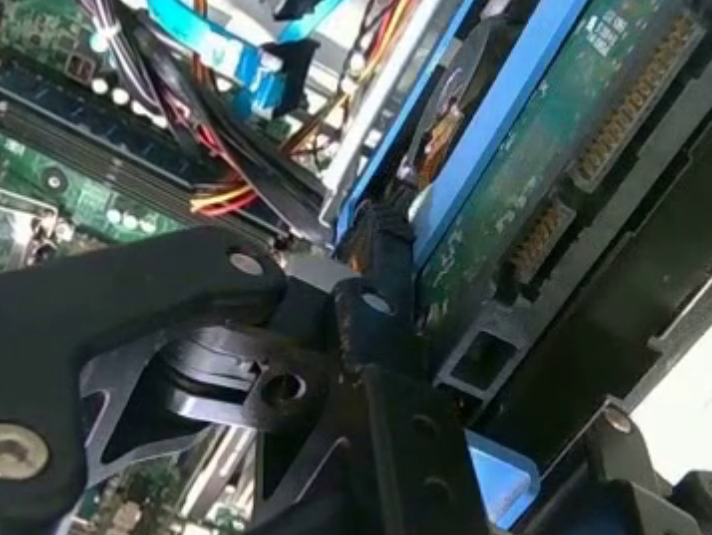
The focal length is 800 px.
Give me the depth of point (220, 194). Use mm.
Roughly 298 mm
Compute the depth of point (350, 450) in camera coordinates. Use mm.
Roughly 90 mm
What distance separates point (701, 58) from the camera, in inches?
Roughly 3.8 in
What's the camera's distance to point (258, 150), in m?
Roughly 0.292 m
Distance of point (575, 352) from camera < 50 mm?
No
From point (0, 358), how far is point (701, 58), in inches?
Roughly 3.4 in
